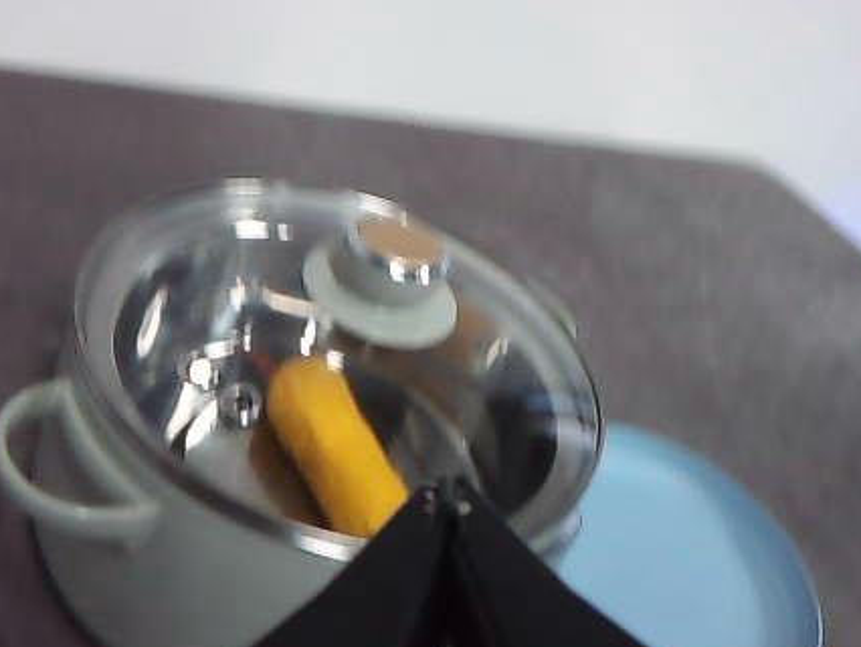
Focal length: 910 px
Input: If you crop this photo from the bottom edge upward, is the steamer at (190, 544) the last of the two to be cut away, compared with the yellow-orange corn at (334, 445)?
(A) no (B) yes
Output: A
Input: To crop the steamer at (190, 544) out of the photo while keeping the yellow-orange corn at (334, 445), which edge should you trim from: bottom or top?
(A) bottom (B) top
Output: A
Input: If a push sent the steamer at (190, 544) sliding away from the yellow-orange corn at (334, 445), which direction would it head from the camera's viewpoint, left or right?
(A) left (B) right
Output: A
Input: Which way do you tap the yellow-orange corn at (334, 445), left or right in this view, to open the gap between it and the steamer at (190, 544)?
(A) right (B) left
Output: A
